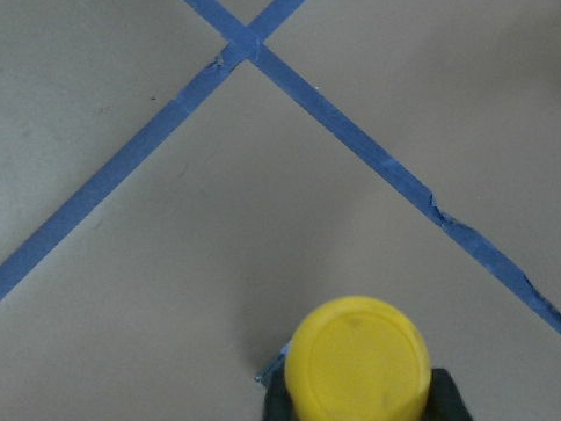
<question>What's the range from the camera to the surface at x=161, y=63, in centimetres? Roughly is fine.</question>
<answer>Close to 23 cm.</answer>
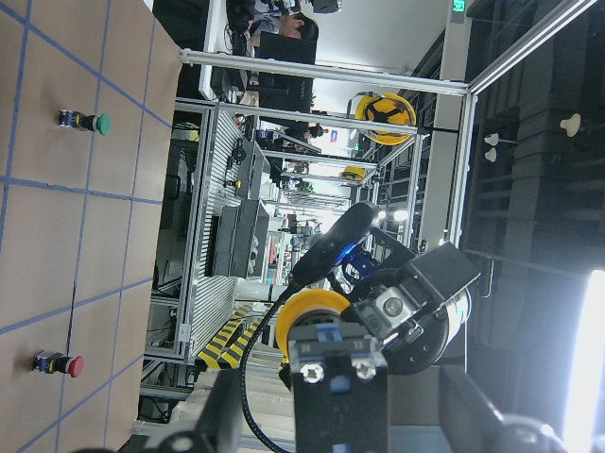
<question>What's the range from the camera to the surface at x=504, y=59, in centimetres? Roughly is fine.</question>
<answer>Close to 113 cm.</answer>
